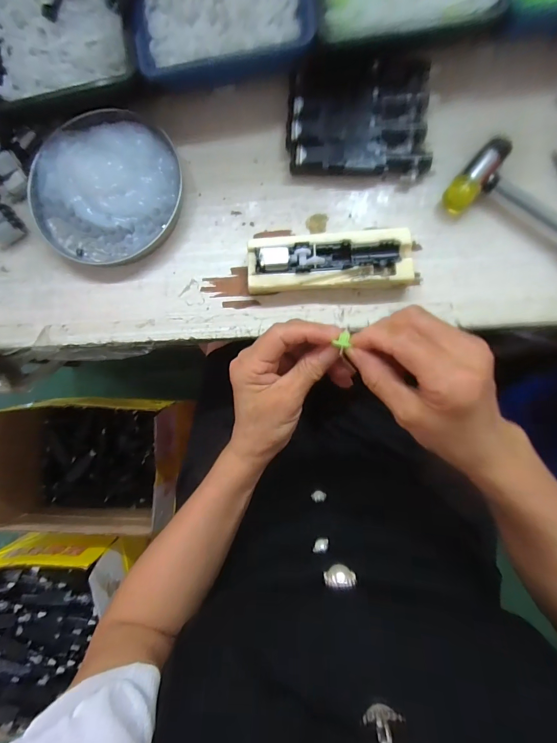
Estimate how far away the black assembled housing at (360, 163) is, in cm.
32.0
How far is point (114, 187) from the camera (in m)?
0.326
